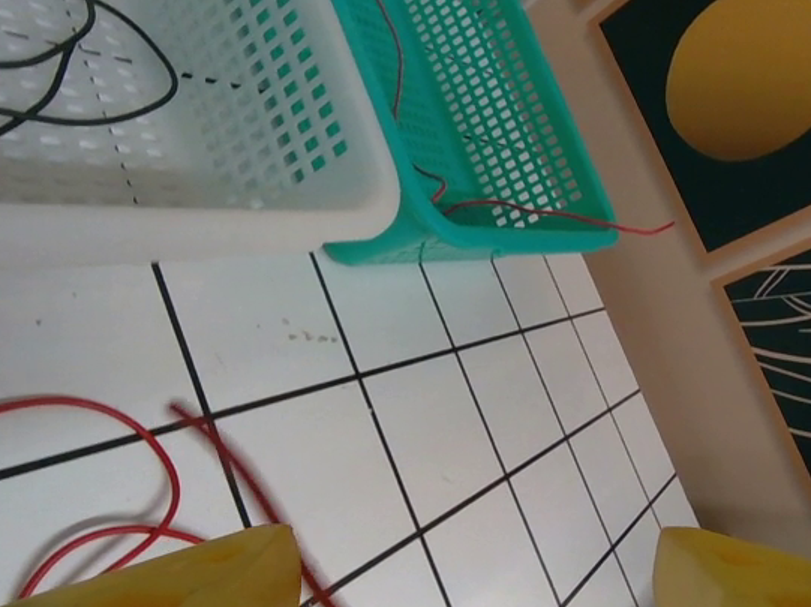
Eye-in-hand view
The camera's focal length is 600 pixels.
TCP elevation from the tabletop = 19.9 cm
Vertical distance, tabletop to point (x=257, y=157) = 4.5 cm
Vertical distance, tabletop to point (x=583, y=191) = 9.4 cm
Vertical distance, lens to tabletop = 26.5 cm
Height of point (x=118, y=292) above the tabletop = 0.0 cm
